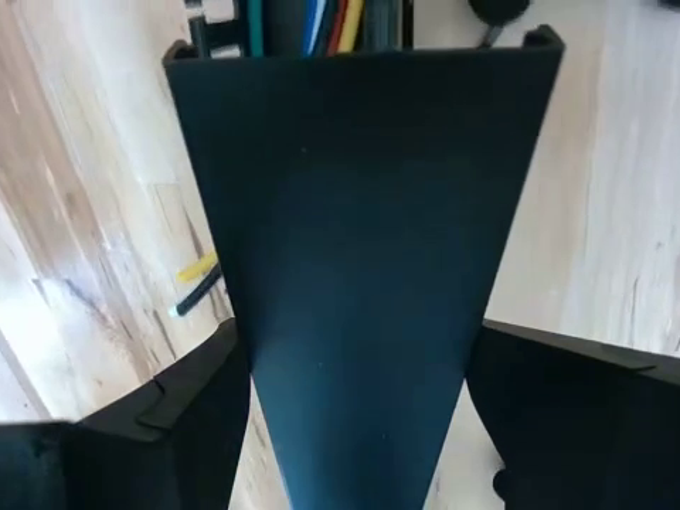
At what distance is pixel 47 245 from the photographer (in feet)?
0.73

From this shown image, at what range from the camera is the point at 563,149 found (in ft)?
0.53

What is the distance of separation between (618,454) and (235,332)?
6.8 centimetres

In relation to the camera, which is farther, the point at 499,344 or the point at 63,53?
the point at 63,53

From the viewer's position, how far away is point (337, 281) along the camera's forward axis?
0.09 meters

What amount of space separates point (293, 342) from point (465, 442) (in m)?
0.18

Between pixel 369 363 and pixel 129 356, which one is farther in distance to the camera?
pixel 129 356

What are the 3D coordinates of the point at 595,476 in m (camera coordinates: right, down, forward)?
(0.039, 0.034, 0.072)

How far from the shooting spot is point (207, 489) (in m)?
0.07

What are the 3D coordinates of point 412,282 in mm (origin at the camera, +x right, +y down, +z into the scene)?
(13, 5, 86)

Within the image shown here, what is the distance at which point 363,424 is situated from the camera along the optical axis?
0.352 feet

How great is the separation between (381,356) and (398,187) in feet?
0.12

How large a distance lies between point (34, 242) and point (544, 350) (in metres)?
0.24

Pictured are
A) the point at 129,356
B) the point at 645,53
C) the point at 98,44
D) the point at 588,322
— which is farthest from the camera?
the point at 129,356

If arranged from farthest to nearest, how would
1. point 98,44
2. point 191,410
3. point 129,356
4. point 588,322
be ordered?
point 129,356 > point 588,322 > point 98,44 > point 191,410

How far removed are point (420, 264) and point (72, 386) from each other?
0.28 meters

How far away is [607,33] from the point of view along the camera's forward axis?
0.14m

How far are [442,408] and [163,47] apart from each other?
6.09 inches

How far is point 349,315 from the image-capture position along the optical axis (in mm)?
90

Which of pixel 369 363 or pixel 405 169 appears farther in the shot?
pixel 369 363

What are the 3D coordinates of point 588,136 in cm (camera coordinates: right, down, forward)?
(8.2, -3.9, 15.7)

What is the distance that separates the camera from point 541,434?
82mm

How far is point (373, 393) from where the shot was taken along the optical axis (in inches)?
4.01
